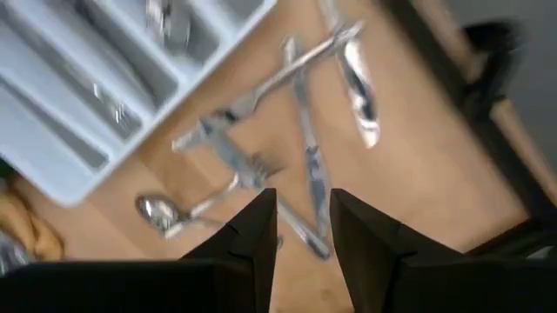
(1) Find the depth of the point at (326, 270). (Unit: cm)
Solution: 34.4
(2) Report the point-to-point distance between the point at (374, 296) and the point at (200, 201). (Unit: cm)
Solution: 28.5
(3) Which is further off, the point at (374, 296) or the point at (144, 135)?
Solution: point at (144, 135)
(4) What distance is the point at (200, 201) from the camera at, in cm?
Solution: 33.0
(5) Depth to the point at (82, 123), please. (Unit: cm)
Solution: 30.9
